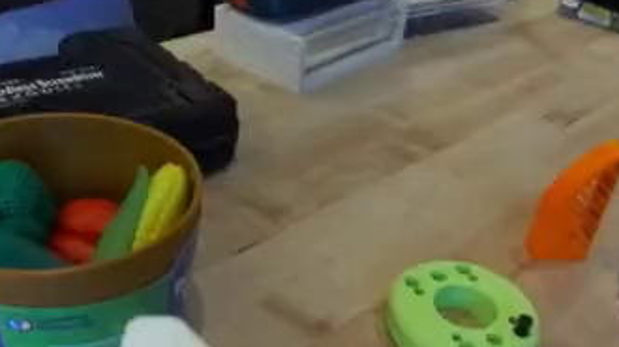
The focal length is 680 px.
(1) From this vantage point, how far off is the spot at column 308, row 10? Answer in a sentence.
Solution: The camera is 68.0 centimeters from the spot at column 308, row 10.
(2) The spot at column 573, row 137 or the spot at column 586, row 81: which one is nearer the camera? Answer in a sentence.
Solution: It looks like the spot at column 573, row 137 is nearer.
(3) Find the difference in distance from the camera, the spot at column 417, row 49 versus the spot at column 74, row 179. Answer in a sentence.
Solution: That's about 39.4 centimeters.
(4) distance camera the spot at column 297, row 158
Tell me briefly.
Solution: Around 55.9 centimeters.
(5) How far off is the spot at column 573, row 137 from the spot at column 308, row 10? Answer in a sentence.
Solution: My estimate is 27.8 centimeters.
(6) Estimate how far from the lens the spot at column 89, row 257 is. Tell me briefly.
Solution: Approximately 34.2 centimeters.
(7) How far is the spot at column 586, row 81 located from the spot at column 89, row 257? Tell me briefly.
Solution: ~60.2 centimeters
